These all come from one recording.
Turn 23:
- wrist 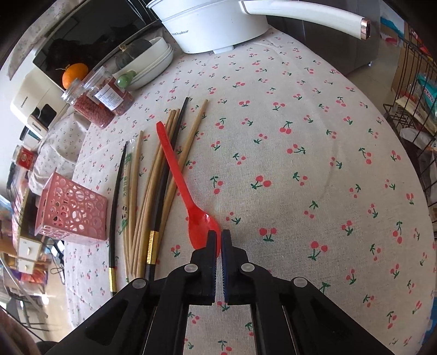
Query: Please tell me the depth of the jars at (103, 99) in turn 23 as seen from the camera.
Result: 24 cm.
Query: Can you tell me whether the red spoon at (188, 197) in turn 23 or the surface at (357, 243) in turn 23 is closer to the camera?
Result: The surface at (357, 243) in turn 23.
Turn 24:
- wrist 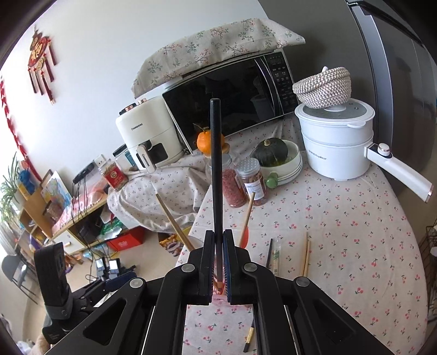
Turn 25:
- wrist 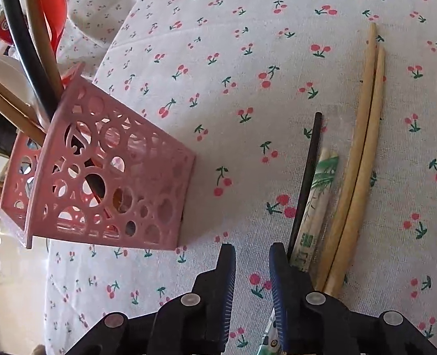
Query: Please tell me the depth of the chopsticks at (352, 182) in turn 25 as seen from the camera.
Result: 11 cm.
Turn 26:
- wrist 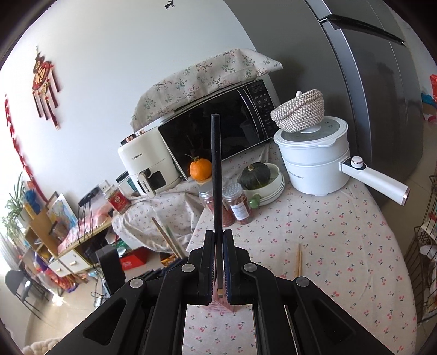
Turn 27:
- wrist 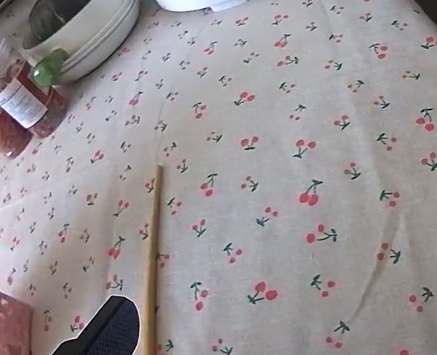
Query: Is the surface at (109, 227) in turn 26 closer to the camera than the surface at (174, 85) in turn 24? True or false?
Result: False.
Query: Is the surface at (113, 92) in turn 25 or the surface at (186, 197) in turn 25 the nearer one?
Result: The surface at (186, 197) in turn 25.
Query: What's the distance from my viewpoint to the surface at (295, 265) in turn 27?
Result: 20 cm.
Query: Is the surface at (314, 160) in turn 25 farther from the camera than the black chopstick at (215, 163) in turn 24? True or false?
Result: True.
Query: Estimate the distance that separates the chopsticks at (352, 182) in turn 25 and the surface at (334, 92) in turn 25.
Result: 6 cm.
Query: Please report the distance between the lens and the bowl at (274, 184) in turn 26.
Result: 48 cm.
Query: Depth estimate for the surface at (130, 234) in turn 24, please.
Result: 94 cm.
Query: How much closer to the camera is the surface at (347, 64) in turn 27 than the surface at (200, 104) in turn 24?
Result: 24 cm.
